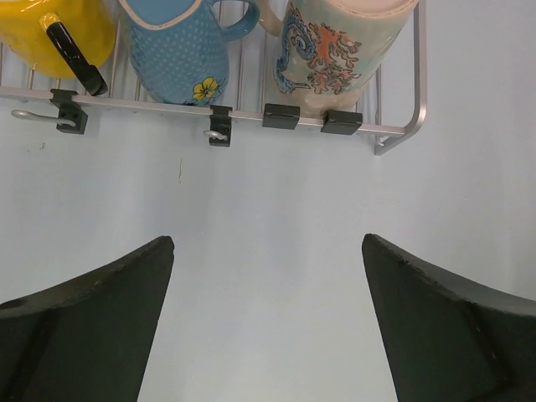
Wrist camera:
the yellow cup located at column 64, row 38 left-right offset from the fingertips - Left by 14.7 centimeters
lateral correction for the cream mug located at column 333, row 42 - Right by 4.3 centimeters
the light blue mug located at column 176, row 39 sideways correction - Left by 6.1 centimeters
gripper approach offset of the handle located at column 88, row 74 - 16.2 centimeters
